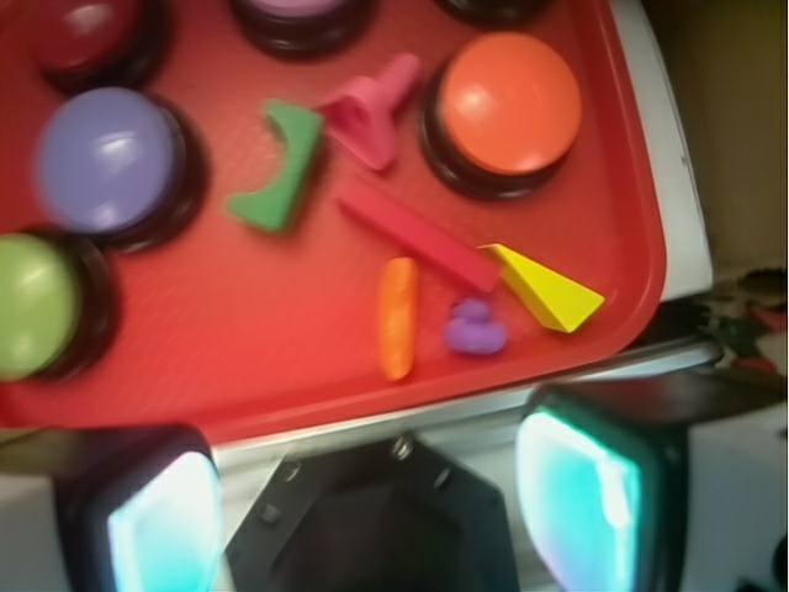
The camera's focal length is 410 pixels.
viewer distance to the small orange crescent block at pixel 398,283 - 21.2 cm.
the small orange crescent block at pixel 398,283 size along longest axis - 6.3 cm.
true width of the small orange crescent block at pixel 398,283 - 2.0 cm.
